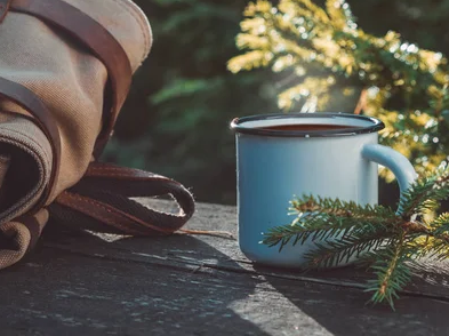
How much is the width of the strap loop in centimeters? Digits only.
4.1
6.5 centimetres wide hole, the enamel mug at <304, 170> pass or not
No
What size is the mug rim along its longest edge in centimeters? Digits only.
8.6
